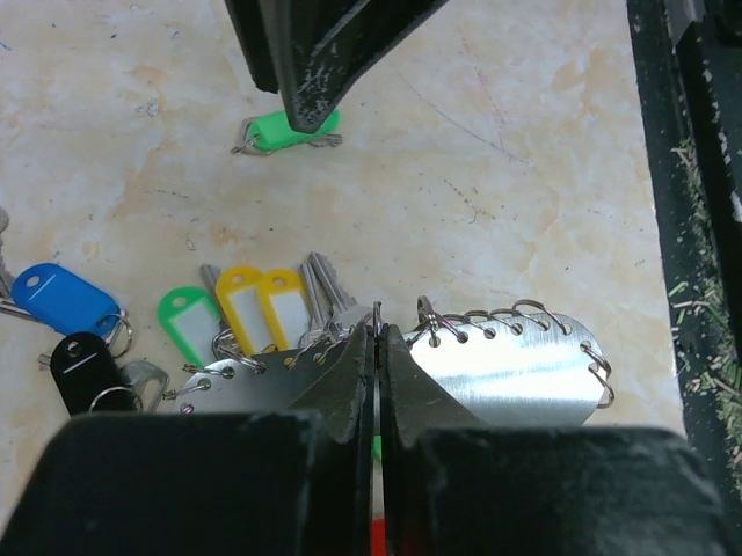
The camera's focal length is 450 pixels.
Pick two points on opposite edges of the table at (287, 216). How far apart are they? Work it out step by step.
Real span ≈ 30.9 cm
Endpoints: (11, 216), (653, 216)
Apparent span = 653 − 11 = 642 px
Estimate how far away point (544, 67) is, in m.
0.268
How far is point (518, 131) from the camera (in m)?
0.245
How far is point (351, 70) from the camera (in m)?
0.163
